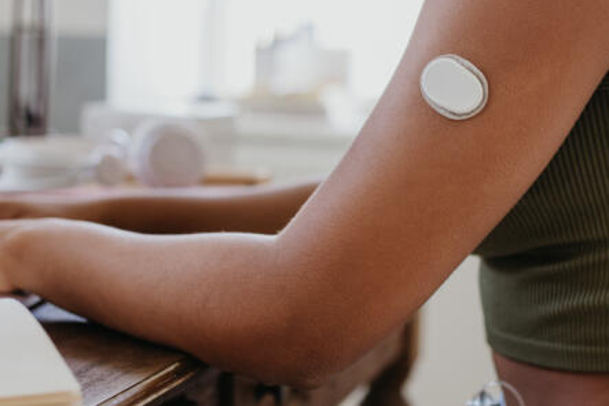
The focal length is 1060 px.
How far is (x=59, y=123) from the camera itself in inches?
104

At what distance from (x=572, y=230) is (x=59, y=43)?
6.89 feet

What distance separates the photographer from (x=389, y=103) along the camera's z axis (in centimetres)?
62

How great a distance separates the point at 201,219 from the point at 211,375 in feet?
0.88

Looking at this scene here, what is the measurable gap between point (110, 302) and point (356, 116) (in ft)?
6.41

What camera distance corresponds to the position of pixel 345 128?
2.50 m

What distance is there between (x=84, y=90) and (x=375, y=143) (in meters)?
2.09

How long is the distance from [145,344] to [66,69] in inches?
79.3

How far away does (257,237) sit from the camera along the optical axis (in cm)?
66

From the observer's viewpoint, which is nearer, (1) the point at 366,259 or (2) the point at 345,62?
(1) the point at 366,259

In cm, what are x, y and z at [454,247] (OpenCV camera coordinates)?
(9, 3, 60)

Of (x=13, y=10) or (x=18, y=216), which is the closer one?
(x=18, y=216)

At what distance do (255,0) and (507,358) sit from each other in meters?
2.12

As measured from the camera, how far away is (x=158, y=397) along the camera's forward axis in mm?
621

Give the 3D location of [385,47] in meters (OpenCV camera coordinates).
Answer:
(0.21, -0.40, 2.70)

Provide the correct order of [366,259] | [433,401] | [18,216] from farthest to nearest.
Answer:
[433,401] > [18,216] > [366,259]

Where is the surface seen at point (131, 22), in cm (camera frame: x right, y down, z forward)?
(-43, -45, 266)

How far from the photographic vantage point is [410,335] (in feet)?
4.60

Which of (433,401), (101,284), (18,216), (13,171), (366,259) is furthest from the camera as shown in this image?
(433,401)

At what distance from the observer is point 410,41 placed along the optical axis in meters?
0.63

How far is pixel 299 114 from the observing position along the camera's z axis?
2484 mm

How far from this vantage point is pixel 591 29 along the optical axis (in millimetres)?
591

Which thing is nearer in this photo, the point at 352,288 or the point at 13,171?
the point at 352,288
